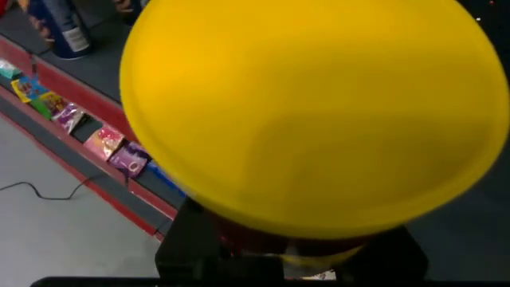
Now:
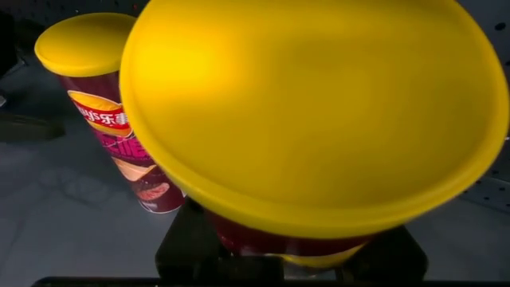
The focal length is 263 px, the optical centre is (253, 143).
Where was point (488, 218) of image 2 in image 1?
out of view
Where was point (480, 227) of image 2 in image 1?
out of view
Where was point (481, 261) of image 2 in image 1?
out of view
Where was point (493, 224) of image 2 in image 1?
out of view
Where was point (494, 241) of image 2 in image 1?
out of view
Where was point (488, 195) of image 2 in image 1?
out of view
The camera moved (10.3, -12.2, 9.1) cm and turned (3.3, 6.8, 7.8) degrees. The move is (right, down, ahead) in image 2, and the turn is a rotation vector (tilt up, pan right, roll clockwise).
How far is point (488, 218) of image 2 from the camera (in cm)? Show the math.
Match in image 1: out of view, so can't triangulate
Depth ≈ 32.5 cm
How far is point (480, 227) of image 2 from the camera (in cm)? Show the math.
Match in image 1: out of view, so can't triangulate
Depth ≈ 31.6 cm
